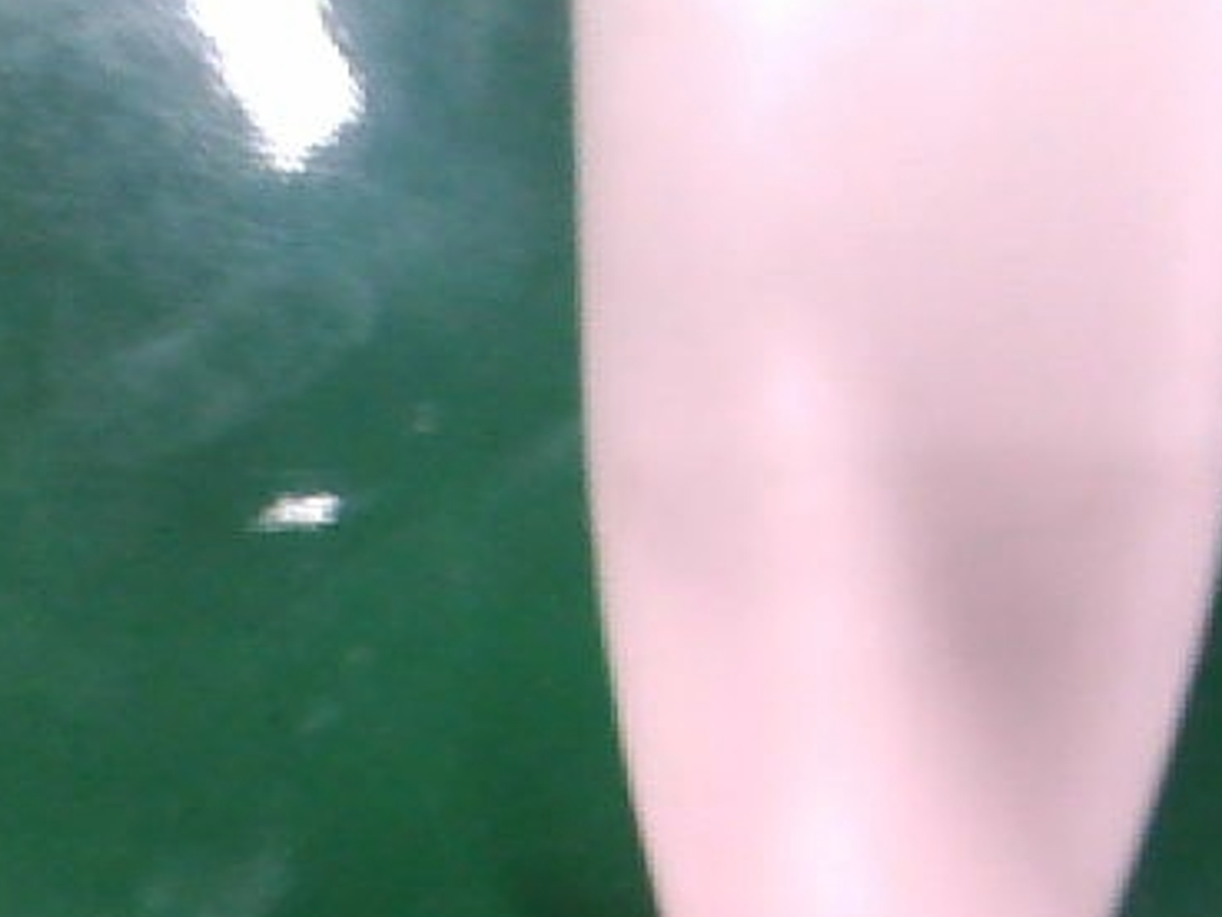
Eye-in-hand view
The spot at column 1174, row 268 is 0.055 m above the work surface.
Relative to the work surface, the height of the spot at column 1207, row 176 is 0.054 m.
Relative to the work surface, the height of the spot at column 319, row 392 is 0.000 m.
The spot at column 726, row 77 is 0.057 m above the work surface.
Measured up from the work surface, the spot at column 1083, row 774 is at 0.060 m.
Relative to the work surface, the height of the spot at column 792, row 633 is 0.063 m.
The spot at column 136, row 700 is 0.000 m above the work surface.
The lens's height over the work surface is 0.154 m.
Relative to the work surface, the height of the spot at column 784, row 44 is 0.059 m.
